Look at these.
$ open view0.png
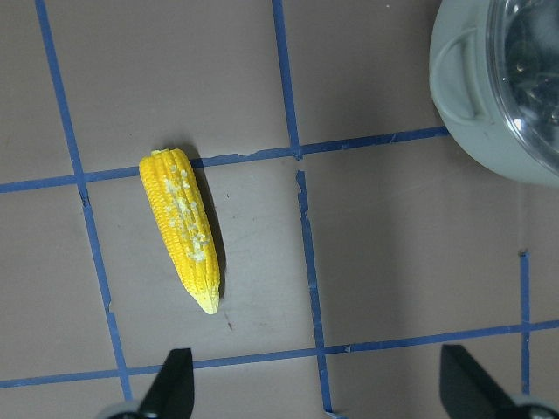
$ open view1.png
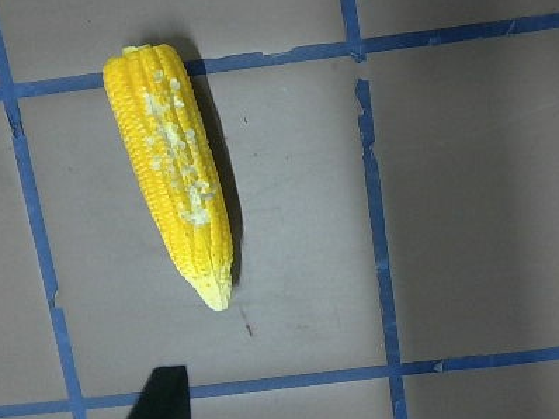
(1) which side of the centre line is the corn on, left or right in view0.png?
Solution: left
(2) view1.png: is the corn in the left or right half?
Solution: left
